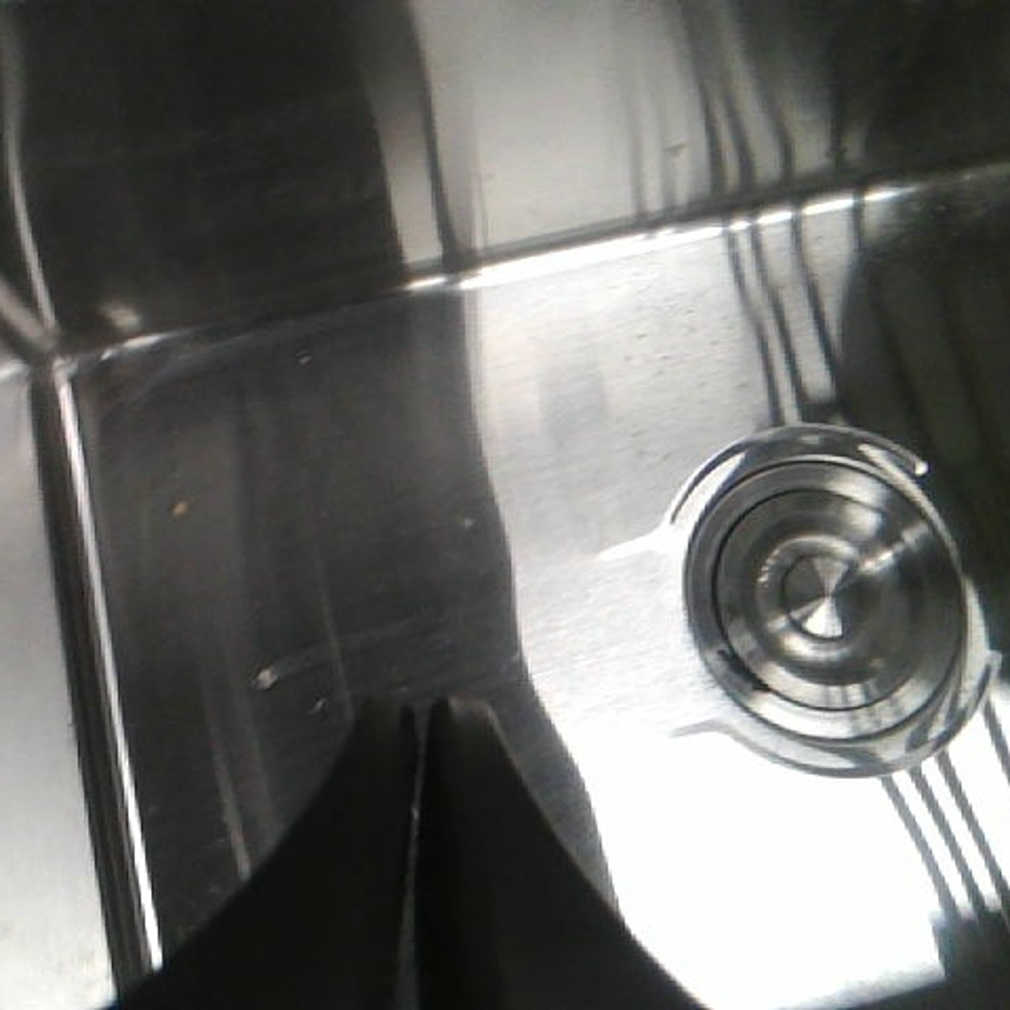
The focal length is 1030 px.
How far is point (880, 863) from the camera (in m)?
0.39
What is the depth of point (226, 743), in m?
0.38
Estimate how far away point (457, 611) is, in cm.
39.5
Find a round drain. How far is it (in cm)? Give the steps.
Position in the image: (834, 619)
Opposite edges: (762, 436), (894, 766)
Apparent span = sqrt((894 - 762)**2 + (766 - 436)**2) = 355 px
Physical span ~ 13.6 cm
Depth = focal length * physical span / apparent span = 1030 * 13.6 / 355 = 39.5 cm
